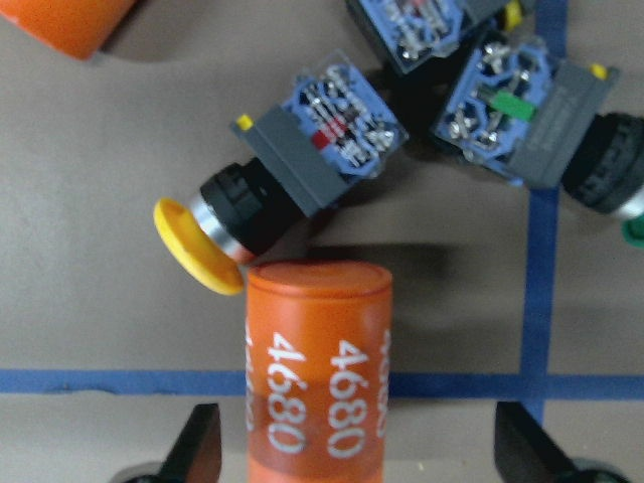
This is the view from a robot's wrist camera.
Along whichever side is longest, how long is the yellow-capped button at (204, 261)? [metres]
0.036 meters
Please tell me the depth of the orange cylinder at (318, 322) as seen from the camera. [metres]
0.128 meters
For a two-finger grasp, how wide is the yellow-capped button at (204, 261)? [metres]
0.011 meters
